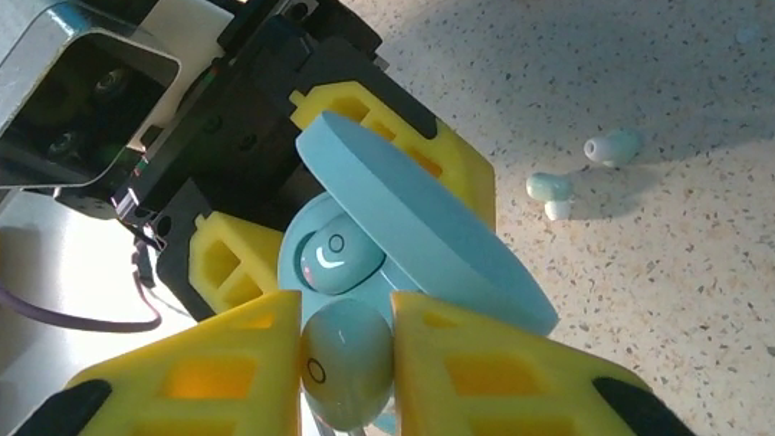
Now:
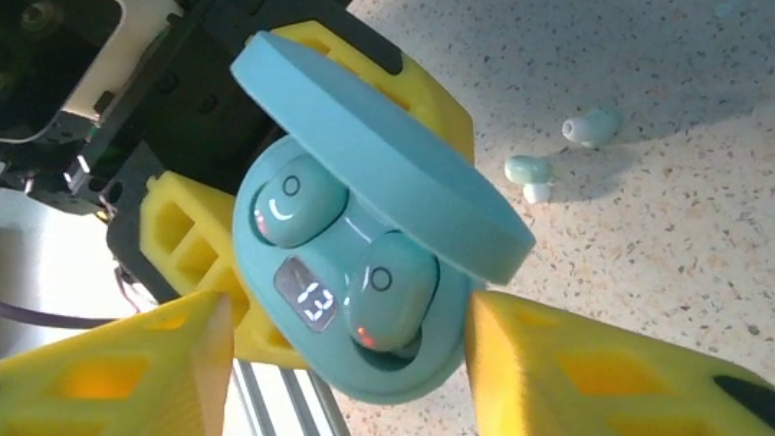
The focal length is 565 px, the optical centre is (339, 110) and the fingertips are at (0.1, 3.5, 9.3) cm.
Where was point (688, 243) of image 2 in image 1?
[707, 264]
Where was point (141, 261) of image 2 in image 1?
[189, 291]
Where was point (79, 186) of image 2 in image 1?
[126, 213]
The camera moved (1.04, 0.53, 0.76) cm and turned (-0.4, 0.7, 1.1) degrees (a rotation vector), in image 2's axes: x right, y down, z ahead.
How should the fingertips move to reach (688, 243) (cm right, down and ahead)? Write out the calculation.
In image 1: (707, 264)
Lens distortion: small, but the point shifts too little to triangulate reliably
Depth: about 23.4 cm
Right of the camera: about 14.6 cm
Down from the camera: about 5.6 cm
Offset = (right, down, depth) - fingertips = (14.6, 5.6, 23.4) - (0.1, 3.5, 9.3) = (14.5, 2.1, 14.1) cm
Between the fingers? no
